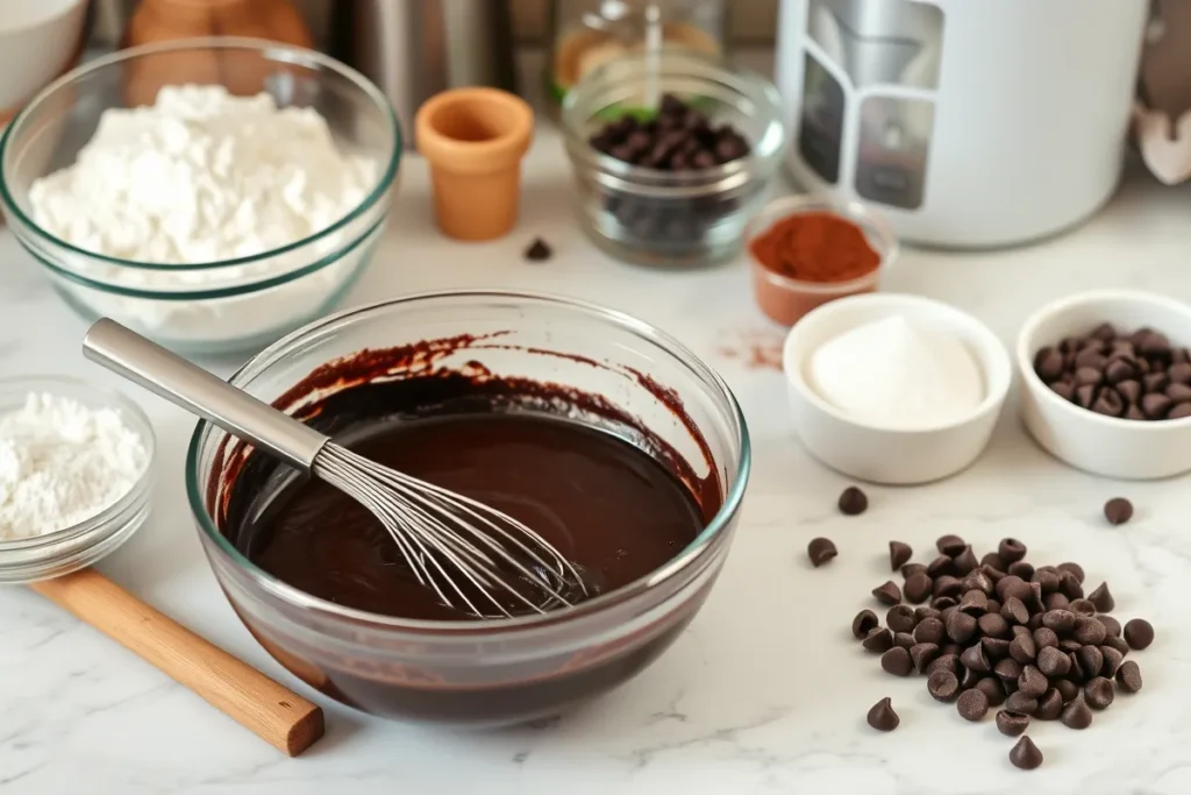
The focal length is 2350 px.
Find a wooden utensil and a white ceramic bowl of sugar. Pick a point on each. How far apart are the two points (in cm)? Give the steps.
Wooden utensil: at (191, 659), depth ≈ 91.8 cm
White ceramic bowl of sugar: at (878, 441), depth ≈ 100.3 cm
Difference in the image plane ≈ 29.2 cm
Depth difference = 100.3 − 91.8 = 8.5 cm
Total distance = √(difference in the image plane² + depth difference²) = √(29.2² + 8.5²) = 30.4 cm
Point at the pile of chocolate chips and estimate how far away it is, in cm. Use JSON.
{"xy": [1001, 638], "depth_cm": 92.7}
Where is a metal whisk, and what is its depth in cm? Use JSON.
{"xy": [400, 501], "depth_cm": 91.3}
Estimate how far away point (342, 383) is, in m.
1.00
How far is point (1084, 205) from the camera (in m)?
1.15
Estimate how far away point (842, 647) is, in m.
0.95
